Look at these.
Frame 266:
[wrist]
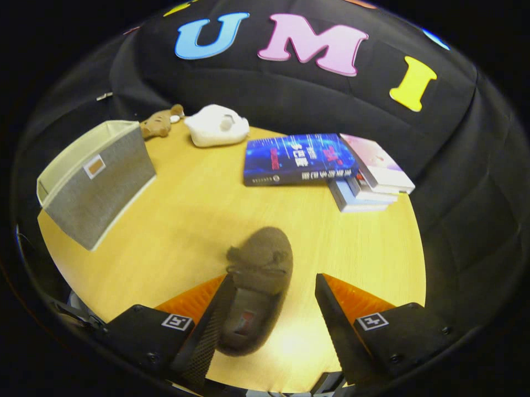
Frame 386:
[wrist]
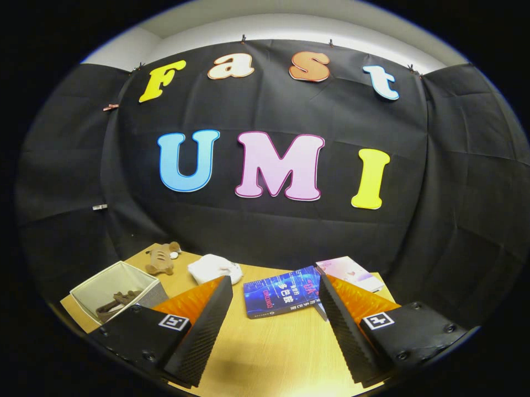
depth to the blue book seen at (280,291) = 49.5 cm.
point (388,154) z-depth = 67.0 cm.
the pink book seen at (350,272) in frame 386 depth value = 54.0 cm.
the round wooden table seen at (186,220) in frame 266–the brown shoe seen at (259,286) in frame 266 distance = 20.6 cm.
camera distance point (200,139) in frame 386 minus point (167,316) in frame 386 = 68.6 cm.
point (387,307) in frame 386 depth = 7.1 cm.
